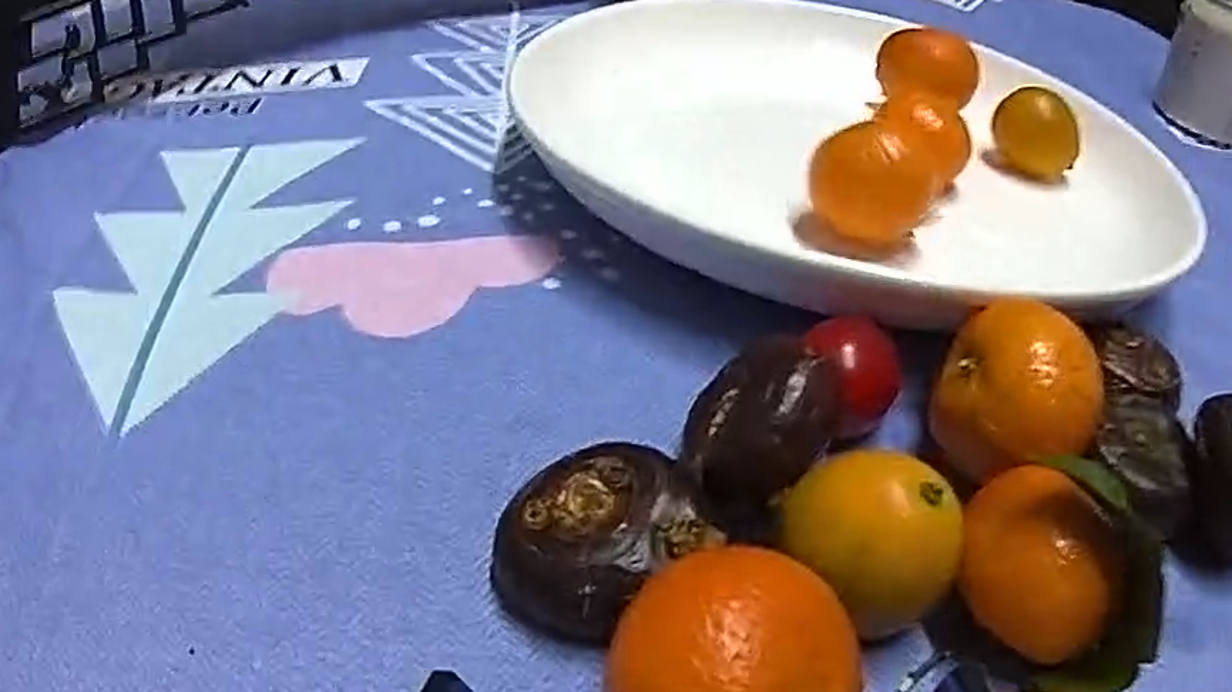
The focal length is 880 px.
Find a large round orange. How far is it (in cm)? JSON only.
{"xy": [734, 688], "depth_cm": 12.4}
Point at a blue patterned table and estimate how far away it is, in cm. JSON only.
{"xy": [10, 603], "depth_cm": 14.8}
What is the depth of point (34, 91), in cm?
28.0
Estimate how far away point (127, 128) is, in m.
0.302
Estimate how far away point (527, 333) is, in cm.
23.2
